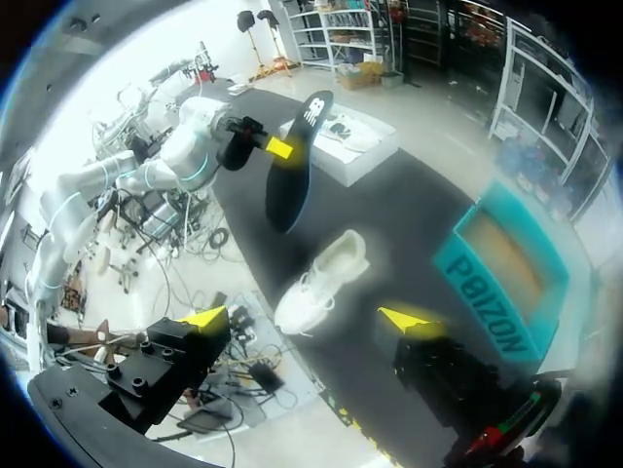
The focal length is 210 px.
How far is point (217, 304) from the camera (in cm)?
135.6
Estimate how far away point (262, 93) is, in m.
1.30
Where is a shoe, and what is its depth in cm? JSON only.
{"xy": [321, 283], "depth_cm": 40.7}
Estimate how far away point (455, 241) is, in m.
0.35
